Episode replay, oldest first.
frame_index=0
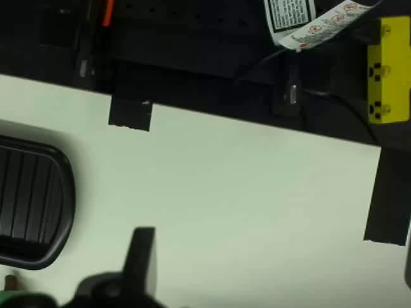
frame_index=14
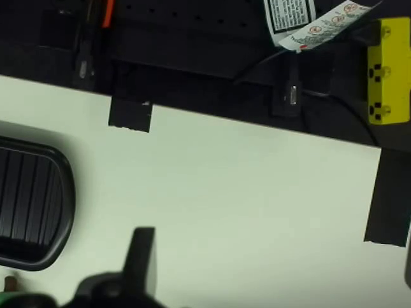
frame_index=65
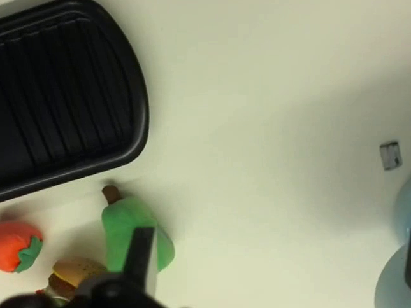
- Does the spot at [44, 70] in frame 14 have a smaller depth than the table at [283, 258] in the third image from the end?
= No
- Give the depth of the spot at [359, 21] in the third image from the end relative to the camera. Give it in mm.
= 542
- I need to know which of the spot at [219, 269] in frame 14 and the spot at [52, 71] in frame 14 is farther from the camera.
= spot at [52, 71] in frame 14
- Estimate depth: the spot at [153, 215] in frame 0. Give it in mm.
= 566
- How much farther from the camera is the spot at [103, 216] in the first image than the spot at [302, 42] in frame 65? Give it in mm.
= 132
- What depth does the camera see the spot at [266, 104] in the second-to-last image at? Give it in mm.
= 562
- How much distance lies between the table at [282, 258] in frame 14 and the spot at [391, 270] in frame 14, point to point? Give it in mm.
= 131
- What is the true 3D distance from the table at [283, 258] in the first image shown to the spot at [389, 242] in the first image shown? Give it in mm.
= 127
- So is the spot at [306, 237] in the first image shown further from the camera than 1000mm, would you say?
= No
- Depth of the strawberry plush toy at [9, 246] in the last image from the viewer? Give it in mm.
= 428
